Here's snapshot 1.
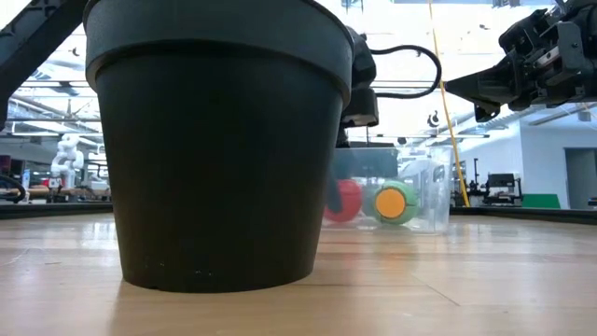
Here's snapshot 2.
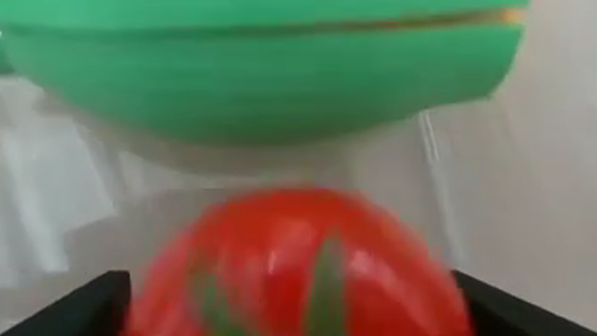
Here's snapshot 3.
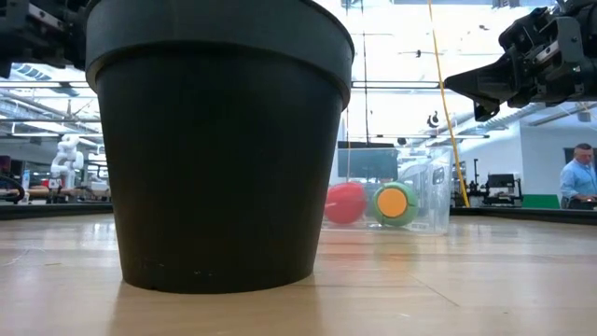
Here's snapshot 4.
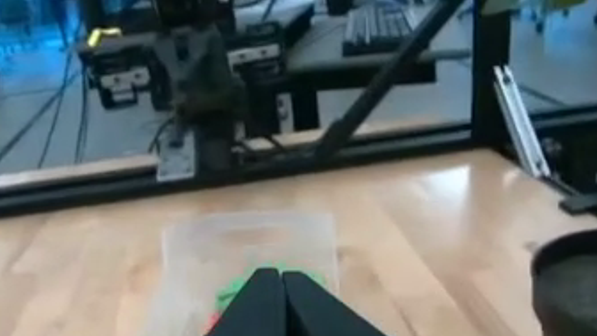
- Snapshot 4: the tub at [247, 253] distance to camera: 47 cm
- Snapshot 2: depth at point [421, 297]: 8 cm
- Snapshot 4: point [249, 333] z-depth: 8 cm
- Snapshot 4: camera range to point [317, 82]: 107 cm
